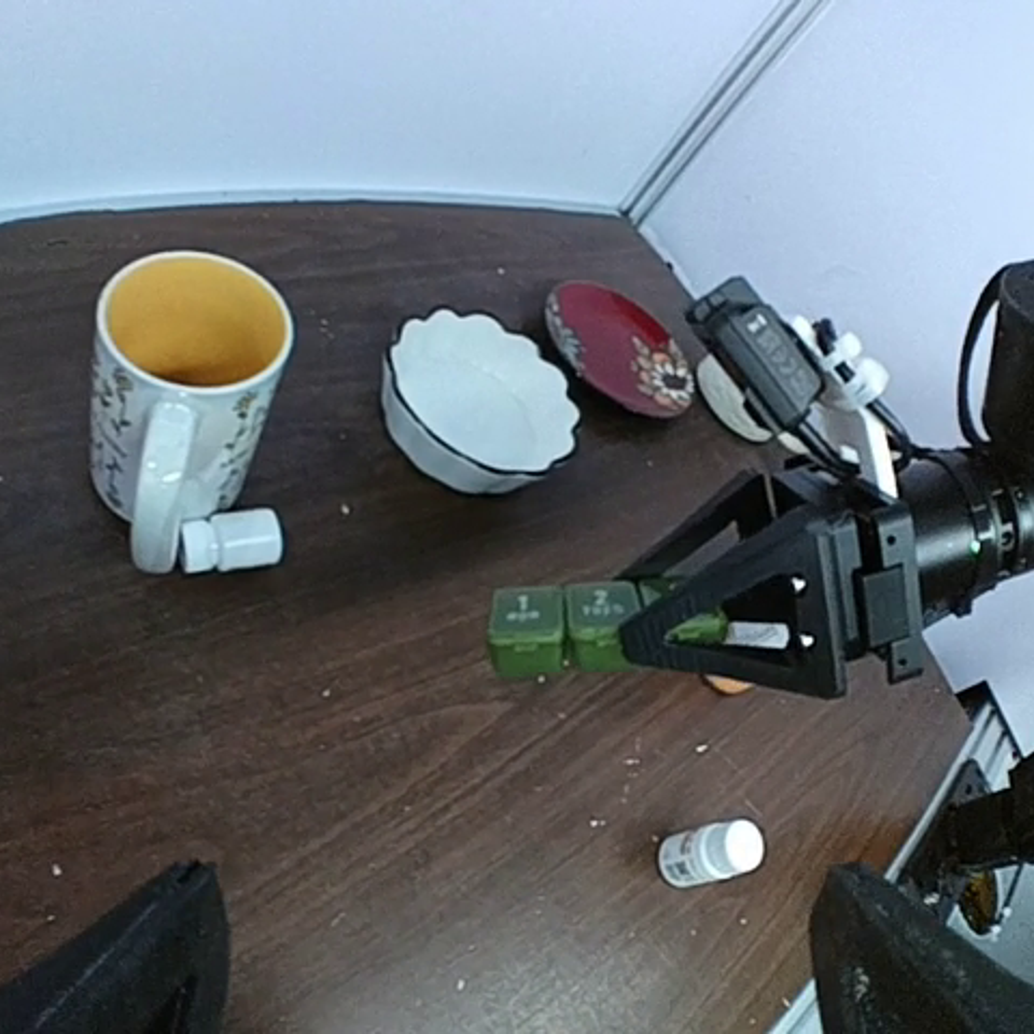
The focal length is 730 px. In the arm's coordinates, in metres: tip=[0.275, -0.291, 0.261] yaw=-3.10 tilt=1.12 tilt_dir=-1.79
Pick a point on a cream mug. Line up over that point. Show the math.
Cream mug: pixel (197, 328)
Where the gripper would land: (252, 950)
Offset right in the image ~ -0.098 m
Offset up in the image ~ 0.263 m
Image right, in the arm's axes = (cos(yaw), sin(yaw)) = (cos(-3.10), sin(-3.10)) = (-0.999, -0.042)
Image up, in the arm's axes = (-sin(yaw), cos(yaw)) = (0.042, -0.999)
Move = offset right * image right + offset up * image up = -0.098 * (-0.999, -0.042) + 0.263 * (0.042, -0.999) = (0.109, -0.259) m
New position = tip + move = (0.275, -0.291) + (0.109, -0.259) = (0.384, -0.550) m
Length of the move = sqrt(0.109**2 + (-0.259)**2) = 0.281 m
Lined up before the move (within 0.02 m)? 0.281 >= 0.02, so no
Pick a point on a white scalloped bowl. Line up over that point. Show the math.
White scalloped bowl: pixel (483, 414)
Where the gripper would land: (252, 950)
Offset right in the image ~ 0.092 m
Offset up in the image ~ 0.352 m
Image right, in the arm's axes = (cos(yaw), sin(yaw)) = (cos(-3.10), sin(-3.10)) = (-0.999, -0.042)
Image up, in the arm's axes = (-sin(yaw), cos(yaw)) = (0.042, -0.999)
Move = offset right * image right + offset up * image up = 0.092 * (-0.999, -0.042) + 0.352 * (0.042, -0.999) = (-0.077, -0.356) m
New position = tip + move = (0.275, -0.291) + (-0.077, -0.356) = (0.198, -0.647) m
Length of the move = sqrt((-0.077)**2 + (-0.356)**2) = 0.364 m
Lined up before the move (within 0.02 m)? 0.364 >= 0.02, so no
